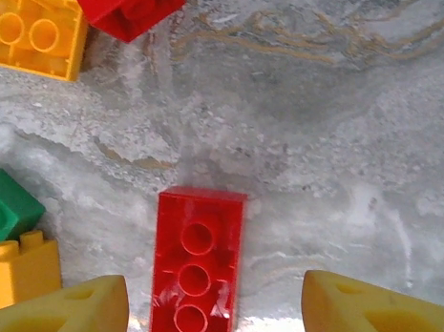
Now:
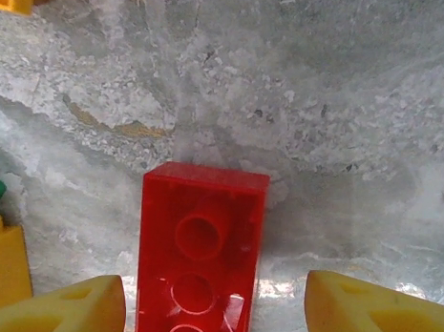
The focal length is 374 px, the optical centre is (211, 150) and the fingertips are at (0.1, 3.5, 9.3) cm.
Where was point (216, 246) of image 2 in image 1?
[210, 245]
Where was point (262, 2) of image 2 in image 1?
[240, 73]
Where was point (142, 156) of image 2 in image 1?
[154, 183]
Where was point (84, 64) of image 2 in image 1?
[111, 115]
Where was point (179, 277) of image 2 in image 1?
[184, 267]
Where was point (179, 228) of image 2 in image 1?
[184, 231]
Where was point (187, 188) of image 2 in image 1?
[190, 202]
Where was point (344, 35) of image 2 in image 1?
[296, 96]
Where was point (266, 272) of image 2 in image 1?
[247, 268]
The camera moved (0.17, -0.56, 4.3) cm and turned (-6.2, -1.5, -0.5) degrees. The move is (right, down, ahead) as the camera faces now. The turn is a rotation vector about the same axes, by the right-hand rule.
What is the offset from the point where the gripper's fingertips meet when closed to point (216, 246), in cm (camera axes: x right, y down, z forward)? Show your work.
Match in image 1: (210, 245)
Lens distortion: small
Corrected for the turn = (210, 245) rotated by (6.2, 1.5, 0.5) degrees = (219, 203)
Disparity in y = 203 - 246 = -43 px
Pixels from centre = 203 - 150 = 53 px
Depth = (focal length × move down - pixels from centre × move ahead) / disparity = (374 × (-0.56) - 53 × 4.3) / (-43) = (-209.44 - 227.9) / (-43) = -437.34 / (-43) = 10.2 cm
Right of the camera = (x - centre x) × depth / focal length = (216 - 211) × 10.2 / 374 = 0.1 cm
Down from the camera = (y - centre y) × depth / focal length = (246 - 150) × 10.2 / 374 = 2.6 cm
From the fingertips = (right, down, depth) - fingertips = (0.1, 2.6, 10.2) - (0.1, 3.5, 9.3) = (0.0, -0.9, 0.9) cm
Between the fingers? maybe
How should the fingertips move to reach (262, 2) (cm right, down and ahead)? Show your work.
Match in image 1: (240, 73)
Lens distortion: small
Corrected for the turn = (240, 73) rotated by (6.2, 1.5, 0.5) degrees = (252, 30)
Disparity in y = 30 - 2 = 28 px
Pixels from centre = 30 - 150 = -120 px
Depth = (focal length × move down - pixels from centre × move ahead) / disparity = (374 × (-0.56) - (-120) × 4.3) / 28 = (-209.44 - (-516)) / 28 = 306.56 / 28 = 10.9 cm
Right of the camera = (x - centre x) × depth / focal length = (262 - 211) × 10.9 / 374 = 1.5 cm
Down from the camera = (y - centre y) × depth / focal length = (2 - 150) × 10.9 / 374 = -4.3 cm
From the fingertips = (right, down, depth) - fingertips = (1.5, -4.3, 10.9) - (0.1, 3.5, 9.3) = (1.4, -7.8, 1.6) cm
Between the fingers? no
